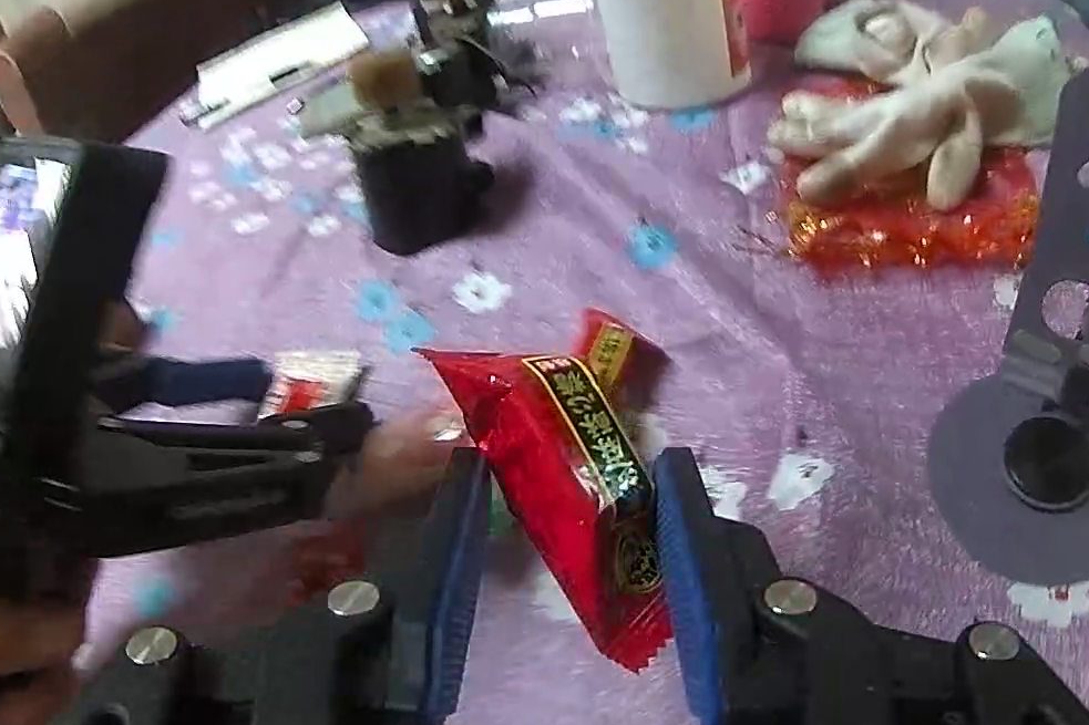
Compare the depth of the red packet near (548, 431) and the grey stand; which is closer to the camera? Answer in JSON.
Answer: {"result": "red packet"}
Set the gripper width for the red packet near (548, 431): how wide is it, in cm? Answer in JSON.
Answer: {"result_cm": 2.3}
